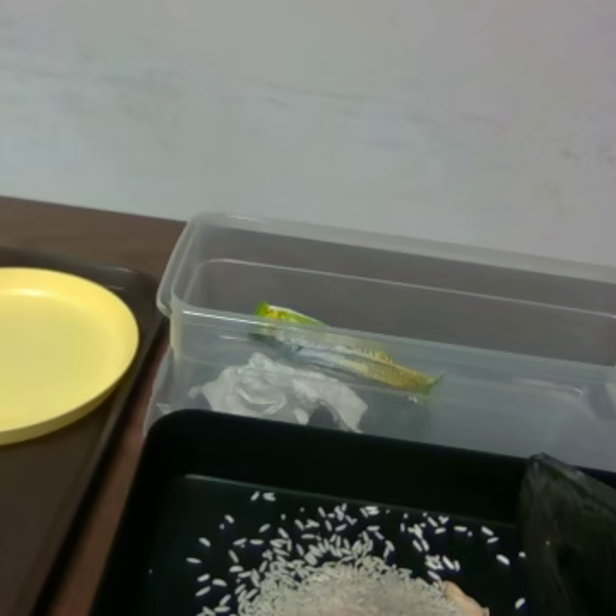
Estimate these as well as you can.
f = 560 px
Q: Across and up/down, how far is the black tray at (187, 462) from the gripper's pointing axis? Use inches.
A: left 1.0 / down 5.4
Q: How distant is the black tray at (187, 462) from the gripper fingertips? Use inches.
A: 8.7
